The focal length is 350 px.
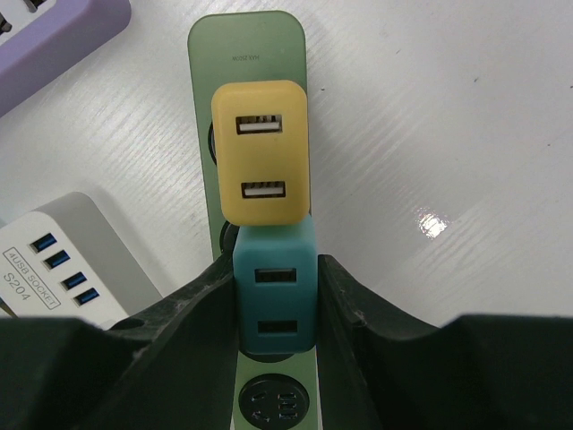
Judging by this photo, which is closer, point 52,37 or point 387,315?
point 387,315

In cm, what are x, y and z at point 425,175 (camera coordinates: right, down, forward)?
(7.0, -1.8, 17.4)

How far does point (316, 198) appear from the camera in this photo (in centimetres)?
17.9

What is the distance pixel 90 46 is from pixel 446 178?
6.95 inches

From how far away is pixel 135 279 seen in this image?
183mm

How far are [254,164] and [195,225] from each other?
0.323 ft

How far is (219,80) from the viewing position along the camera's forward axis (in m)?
0.134

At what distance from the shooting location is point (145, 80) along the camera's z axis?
16.3cm

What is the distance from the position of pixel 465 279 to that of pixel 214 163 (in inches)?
5.81

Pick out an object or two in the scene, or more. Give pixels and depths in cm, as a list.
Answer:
- dark green power strip (246, 36): 12.9 cm
- teal plug (275, 300): 10.8 cm
- yellow plug (260, 152): 9.5 cm

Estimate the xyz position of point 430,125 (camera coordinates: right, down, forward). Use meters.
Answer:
(0.070, -0.041, 0.167)

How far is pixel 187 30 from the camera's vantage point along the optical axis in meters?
0.156

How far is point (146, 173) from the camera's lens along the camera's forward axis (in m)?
0.176

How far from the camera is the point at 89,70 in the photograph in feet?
0.531

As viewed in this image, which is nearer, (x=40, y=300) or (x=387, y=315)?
(x=387, y=315)

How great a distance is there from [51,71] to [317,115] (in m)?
0.121

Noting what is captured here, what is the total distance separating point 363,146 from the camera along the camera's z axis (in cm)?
17.0

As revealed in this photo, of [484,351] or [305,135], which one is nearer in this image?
[484,351]
